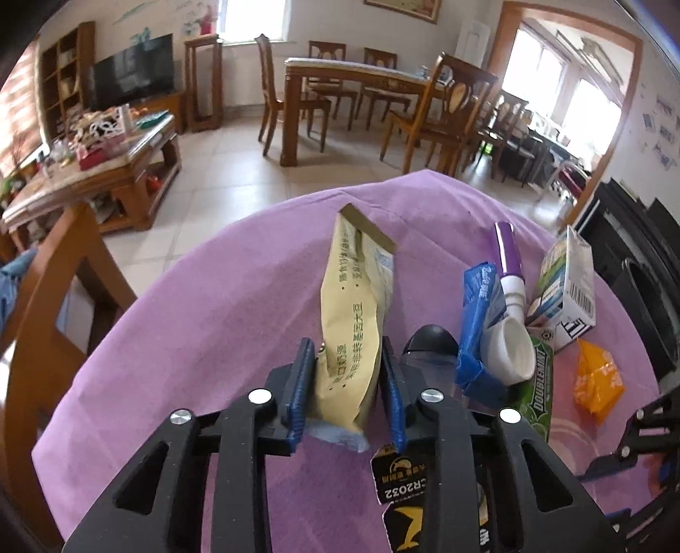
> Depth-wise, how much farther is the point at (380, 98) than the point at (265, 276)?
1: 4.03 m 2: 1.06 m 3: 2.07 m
3
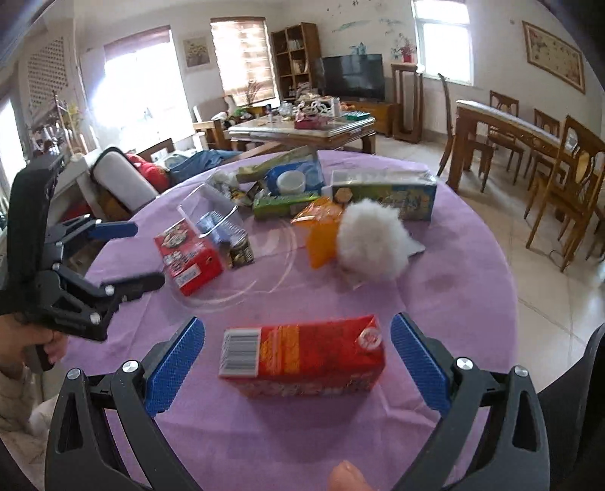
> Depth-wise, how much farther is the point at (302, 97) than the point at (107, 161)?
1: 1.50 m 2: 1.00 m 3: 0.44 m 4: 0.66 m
1
